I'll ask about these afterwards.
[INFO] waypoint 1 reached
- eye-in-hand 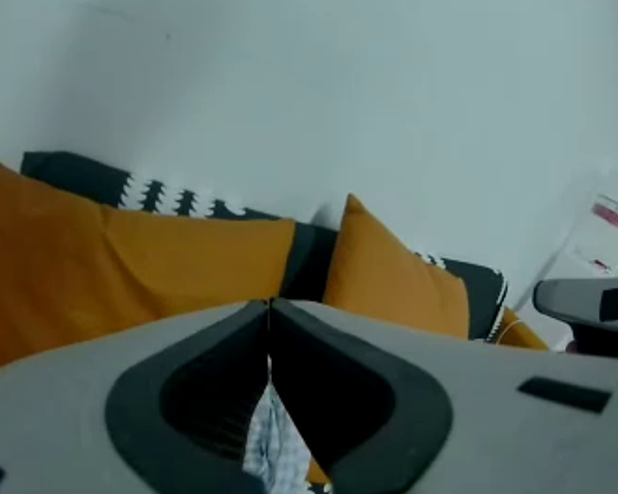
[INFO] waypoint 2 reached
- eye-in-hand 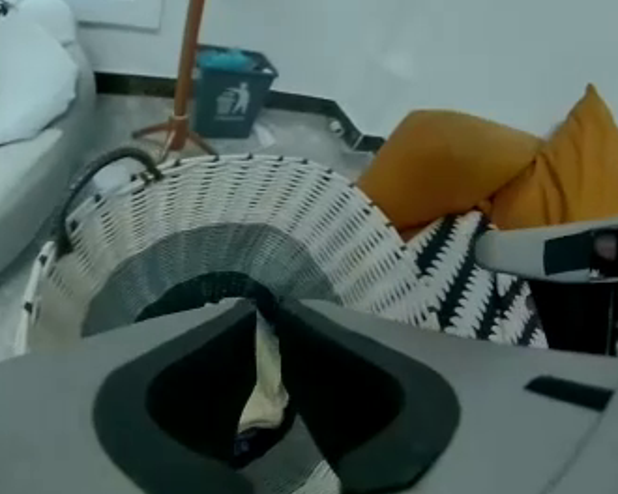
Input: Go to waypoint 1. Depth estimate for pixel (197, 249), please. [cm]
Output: Around 39.6 cm.
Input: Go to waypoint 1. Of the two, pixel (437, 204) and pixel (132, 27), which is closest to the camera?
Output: Pixel (132, 27).
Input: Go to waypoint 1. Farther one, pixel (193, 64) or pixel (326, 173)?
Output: Pixel (326, 173).
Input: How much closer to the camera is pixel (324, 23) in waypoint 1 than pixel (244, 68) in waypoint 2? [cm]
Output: 29.8 cm.
